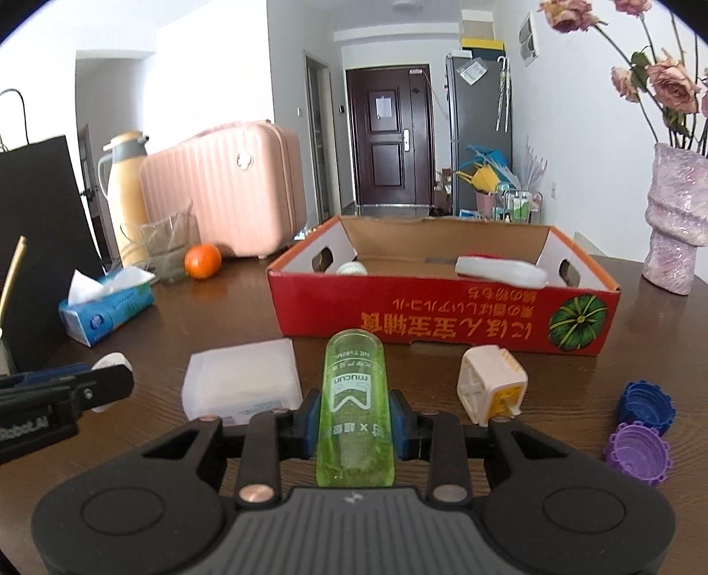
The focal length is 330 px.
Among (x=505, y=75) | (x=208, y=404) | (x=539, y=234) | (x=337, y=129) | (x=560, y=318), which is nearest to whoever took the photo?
(x=208, y=404)

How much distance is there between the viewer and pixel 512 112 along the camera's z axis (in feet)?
7.29

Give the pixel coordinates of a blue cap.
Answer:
(646, 405)

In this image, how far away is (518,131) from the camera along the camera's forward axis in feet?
6.95

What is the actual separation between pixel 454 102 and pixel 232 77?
78.31 inches

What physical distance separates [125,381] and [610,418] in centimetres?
33.0

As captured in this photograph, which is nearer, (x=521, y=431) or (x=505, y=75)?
(x=521, y=431)

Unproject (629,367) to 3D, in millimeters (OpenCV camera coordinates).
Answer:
(267, 47, 236)

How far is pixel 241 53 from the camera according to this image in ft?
6.72

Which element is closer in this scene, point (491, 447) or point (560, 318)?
point (491, 447)

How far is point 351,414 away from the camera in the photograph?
0.394ft

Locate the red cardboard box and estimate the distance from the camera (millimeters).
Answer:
(443,316), 277 millimeters

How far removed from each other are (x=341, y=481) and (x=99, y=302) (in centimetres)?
42.8

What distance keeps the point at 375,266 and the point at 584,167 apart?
50.73 inches

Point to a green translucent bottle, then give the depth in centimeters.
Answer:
(354,403), 12.5 centimeters

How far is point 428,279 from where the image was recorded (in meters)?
0.26

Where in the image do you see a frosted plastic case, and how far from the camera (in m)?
(241, 383), 0.214 m

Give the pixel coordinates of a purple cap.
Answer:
(637, 451)

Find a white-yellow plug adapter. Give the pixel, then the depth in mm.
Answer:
[491,389], 190 mm

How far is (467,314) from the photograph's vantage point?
0.27 m

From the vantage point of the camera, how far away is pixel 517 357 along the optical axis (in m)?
0.27

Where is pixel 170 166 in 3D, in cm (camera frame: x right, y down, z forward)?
(-33.4, -27.7, 48.0)

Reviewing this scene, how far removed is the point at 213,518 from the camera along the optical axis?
46mm
